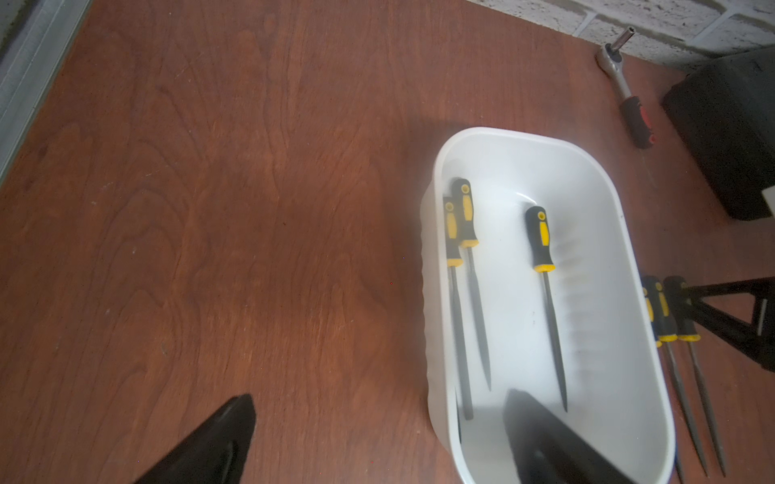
The arm brings its fingertips to the white storage box at 436,176 by translating the gripper 40 millimetres right, 37 millimetres up and 149 millimetres forward.
